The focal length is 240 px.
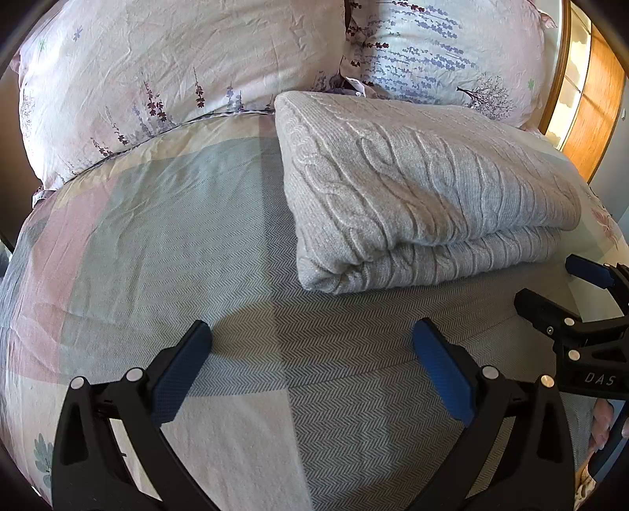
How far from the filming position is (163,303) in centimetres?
11.5

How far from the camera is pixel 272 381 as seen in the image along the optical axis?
9.7 cm

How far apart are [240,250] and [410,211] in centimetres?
9.4

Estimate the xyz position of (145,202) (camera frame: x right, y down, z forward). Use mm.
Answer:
(-145, -50, 167)

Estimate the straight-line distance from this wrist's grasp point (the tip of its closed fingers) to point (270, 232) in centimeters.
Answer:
5.9

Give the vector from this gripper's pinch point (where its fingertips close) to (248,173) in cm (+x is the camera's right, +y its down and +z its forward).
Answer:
(-5.2, -10.4, 4.8)

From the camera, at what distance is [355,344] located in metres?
0.109

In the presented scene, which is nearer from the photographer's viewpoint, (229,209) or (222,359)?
(222,359)

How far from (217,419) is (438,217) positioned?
5.44 inches

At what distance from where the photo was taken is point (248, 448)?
0.078m

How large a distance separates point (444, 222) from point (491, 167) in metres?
0.049

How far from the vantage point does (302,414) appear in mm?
89

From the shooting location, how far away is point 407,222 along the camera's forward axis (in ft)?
0.320

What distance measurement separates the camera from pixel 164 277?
4.92 inches

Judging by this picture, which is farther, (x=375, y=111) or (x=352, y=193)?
(x=375, y=111)

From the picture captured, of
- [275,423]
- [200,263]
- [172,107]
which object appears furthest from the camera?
[172,107]

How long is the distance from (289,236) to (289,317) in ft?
0.160

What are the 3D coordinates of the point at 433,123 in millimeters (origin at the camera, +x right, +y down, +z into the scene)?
(85, -98, 136)

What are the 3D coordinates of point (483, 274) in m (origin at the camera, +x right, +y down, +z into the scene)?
(0.113, 0.009, 0.132)

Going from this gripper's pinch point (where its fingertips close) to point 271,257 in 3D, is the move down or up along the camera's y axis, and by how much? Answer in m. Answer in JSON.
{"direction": "up", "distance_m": 0.037}

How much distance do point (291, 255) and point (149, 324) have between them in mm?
91

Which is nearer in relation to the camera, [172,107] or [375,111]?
[375,111]

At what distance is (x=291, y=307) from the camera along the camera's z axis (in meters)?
0.119

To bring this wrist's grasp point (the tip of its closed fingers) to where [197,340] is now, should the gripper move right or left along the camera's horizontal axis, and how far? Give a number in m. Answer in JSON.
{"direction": "left", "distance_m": 0.052}

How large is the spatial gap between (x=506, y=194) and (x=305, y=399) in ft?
0.498

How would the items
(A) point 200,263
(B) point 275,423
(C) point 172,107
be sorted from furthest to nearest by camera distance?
(C) point 172,107 → (A) point 200,263 → (B) point 275,423

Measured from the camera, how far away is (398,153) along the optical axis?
0.102 m
